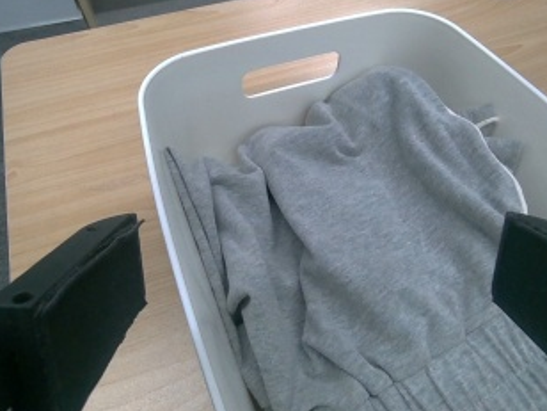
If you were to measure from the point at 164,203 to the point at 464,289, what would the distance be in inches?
6.04

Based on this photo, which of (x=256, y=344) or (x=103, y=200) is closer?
(x=256, y=344)

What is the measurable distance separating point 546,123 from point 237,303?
18.7 cm

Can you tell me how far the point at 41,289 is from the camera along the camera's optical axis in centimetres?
6.2

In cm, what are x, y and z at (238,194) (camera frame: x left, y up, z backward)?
(2.0, 0.6, -22.6)

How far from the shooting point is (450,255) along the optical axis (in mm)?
207

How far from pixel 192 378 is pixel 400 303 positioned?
12.0 cm

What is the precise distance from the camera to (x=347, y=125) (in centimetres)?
25.4

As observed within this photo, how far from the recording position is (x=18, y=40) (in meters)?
1.325

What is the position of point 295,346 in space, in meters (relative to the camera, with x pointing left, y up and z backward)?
(-0.011, -0.070, -0.191)

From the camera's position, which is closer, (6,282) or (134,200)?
(134,200)

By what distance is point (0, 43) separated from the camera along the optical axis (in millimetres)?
1346

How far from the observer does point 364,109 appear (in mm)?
252

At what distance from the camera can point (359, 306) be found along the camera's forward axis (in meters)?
0.185

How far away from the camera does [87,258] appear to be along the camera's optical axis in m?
0.072

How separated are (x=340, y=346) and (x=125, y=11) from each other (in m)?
1.638

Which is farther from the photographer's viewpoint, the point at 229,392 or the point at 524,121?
the point at 524,121
